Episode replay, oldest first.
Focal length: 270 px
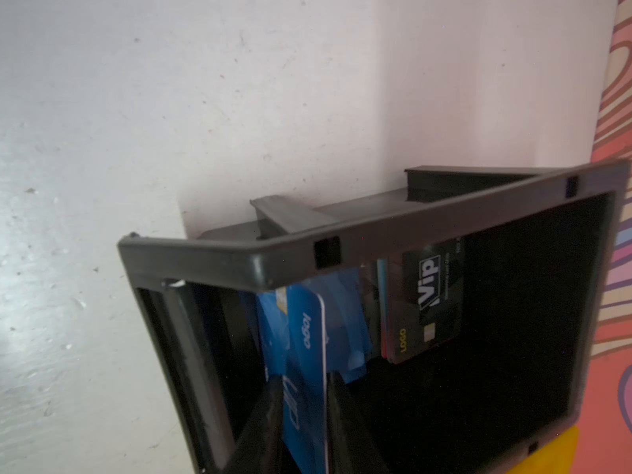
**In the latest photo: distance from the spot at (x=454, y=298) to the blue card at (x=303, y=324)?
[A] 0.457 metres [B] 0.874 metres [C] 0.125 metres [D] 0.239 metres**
C

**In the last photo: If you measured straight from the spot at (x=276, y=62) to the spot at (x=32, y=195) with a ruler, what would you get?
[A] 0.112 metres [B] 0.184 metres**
A

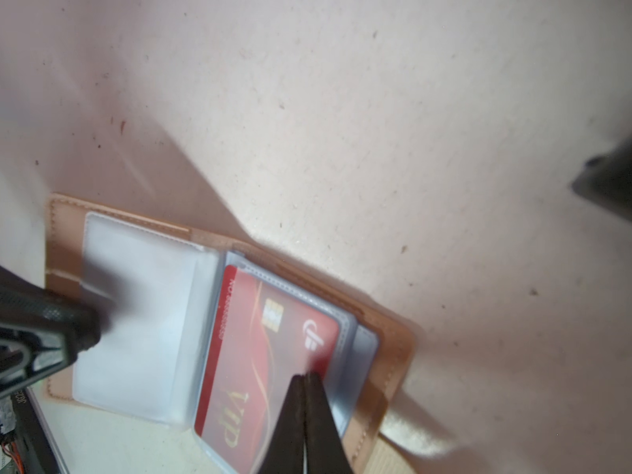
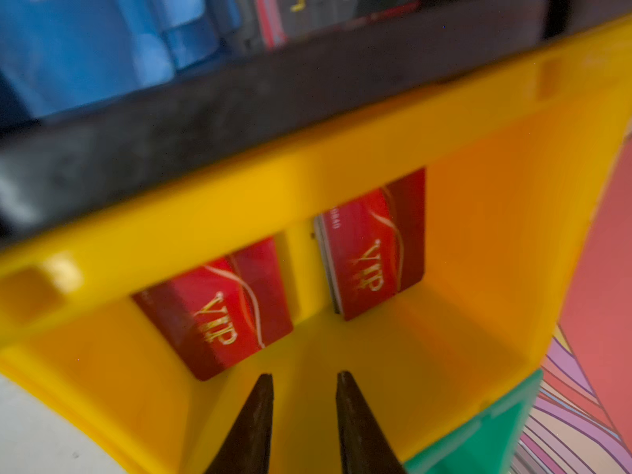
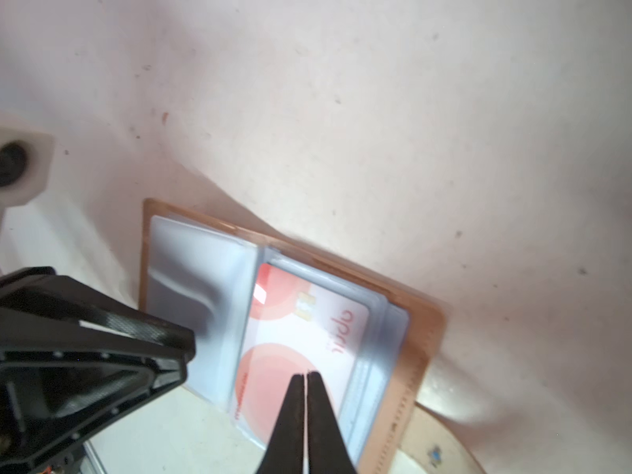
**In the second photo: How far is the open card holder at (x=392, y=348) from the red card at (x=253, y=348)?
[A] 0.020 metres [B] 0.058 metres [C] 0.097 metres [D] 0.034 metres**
B

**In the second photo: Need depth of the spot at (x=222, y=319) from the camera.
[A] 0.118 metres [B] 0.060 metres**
A

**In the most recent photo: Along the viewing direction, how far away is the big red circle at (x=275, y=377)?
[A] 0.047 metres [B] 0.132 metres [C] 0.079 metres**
B

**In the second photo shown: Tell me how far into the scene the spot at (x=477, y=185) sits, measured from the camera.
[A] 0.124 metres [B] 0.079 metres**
B

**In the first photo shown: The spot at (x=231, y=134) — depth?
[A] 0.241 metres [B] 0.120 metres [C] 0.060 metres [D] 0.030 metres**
B

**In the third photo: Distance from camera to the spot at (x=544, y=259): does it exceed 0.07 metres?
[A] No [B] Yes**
B

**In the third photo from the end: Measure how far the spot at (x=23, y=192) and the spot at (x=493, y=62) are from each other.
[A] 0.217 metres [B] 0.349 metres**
B

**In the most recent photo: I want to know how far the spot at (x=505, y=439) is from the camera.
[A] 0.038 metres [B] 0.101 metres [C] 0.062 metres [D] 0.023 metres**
B

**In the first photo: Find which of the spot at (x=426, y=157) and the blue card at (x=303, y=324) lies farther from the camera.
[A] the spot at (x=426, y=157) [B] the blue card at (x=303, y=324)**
A

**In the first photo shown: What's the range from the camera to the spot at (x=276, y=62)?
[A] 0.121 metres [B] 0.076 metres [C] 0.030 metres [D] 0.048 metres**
A

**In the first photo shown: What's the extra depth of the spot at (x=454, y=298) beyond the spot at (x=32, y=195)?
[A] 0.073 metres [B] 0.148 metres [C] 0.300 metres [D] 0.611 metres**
A

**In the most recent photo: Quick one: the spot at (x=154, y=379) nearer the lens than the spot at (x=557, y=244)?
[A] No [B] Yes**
A

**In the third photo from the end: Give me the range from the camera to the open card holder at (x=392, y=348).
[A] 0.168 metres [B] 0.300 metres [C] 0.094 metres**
C

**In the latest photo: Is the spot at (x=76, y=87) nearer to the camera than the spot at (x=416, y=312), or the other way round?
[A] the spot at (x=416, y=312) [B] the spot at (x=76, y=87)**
A

